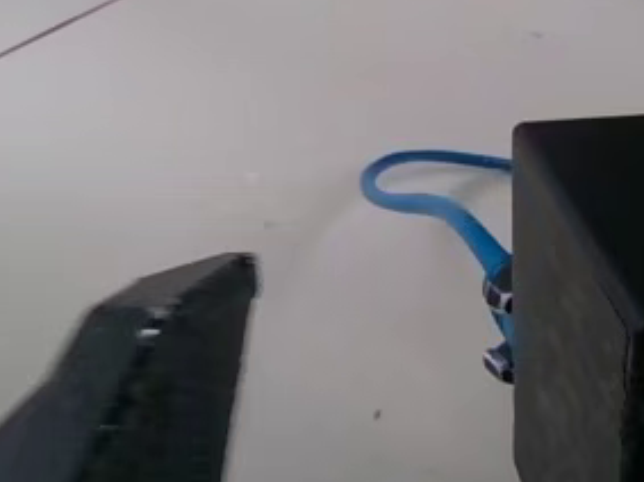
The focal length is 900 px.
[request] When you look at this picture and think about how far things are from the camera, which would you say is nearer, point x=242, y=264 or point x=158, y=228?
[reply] point x=242, y=264
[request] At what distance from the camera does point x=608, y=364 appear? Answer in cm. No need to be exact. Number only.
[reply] 8
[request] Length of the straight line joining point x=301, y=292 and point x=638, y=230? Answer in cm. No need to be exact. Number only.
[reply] 19
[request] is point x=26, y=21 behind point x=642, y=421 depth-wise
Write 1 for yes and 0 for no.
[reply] 1
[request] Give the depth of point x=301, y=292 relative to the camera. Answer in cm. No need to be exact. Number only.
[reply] 28
